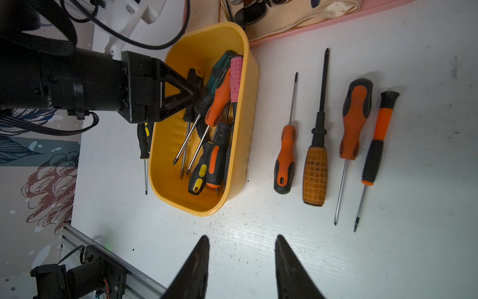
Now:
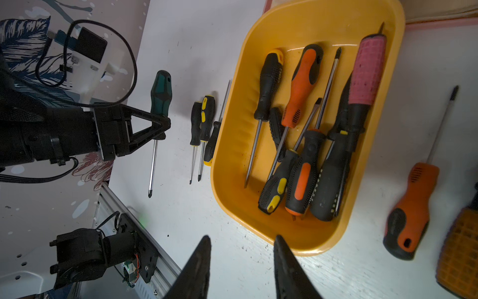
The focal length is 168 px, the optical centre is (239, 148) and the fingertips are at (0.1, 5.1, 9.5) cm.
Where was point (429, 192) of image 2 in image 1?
[291, 144]
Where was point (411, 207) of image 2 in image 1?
[281, 156]
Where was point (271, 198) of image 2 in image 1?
[195, 181]
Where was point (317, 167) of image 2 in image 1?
[226, 148]
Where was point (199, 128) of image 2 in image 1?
[146, 142]
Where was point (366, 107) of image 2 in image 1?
[236, 104]
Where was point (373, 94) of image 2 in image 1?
[239, 92]
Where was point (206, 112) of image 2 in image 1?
[148, 126]
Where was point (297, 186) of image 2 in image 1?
[210, 164]
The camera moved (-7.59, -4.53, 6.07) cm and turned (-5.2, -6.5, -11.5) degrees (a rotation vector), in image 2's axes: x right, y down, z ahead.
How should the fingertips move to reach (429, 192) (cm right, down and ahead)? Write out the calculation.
Match in image 1: (291, 144)
Lens distortion: small
With the camera's turn undone = (291, 144) rotated by (5.2, 6.5, 11.5) degrees = (314, 141)
Shift in x = 314 − 429 = -115 px
Pixels from centre = 314 − 239 = 75 px
Depth = (focal length × move right − pixels from centre × move ahead) / shift = (168 × (-7.59) − 75 × 6.07) / (-115) = (-1275.12 − 455.25) / (-115) = -1730.37 / (-115) = 15.0 cm
Right of the camera ≈ 17.1 cm
Down from the camera ≈ 3.8 cm
From the fingertips = (right, down, depth) − fingertips = (17.1, 3.8, 15.0) − (0.1, 5.1, 9.5) = (17.0, -1.3, 5.5) cm
Between the fingers? no
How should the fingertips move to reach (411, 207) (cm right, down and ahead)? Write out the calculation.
Match in image 1: (281, 156)
Lens distortion: small
With the camera's turn undone = (281, 156) rotated by (5.2, 6.5, 11.5) degrees = (301, 151)
Shift in x = 301 − 411 = -110 px
Pixels from centre = 301 − 239 = 62 px
Depth = (focal length × move right − pixels from centre × move ahead) / shift = (168 × (-7.59) − 62 × 6.07) / (-110) = (-1275.12 − 376.34) / (-110) = -1651.46 / (-110) = 15.0 cm
Right of the camera ≈ 15.4 cm
Down from the camera ≈ 5.0 cm
From the fingertips = (right, down, depth) − fingertips = (15.4, 5.0, 15.0) − (0.1, 5.1, 9.5) = (15.3, -0.1, 5.5) cm
Between the fingers? no
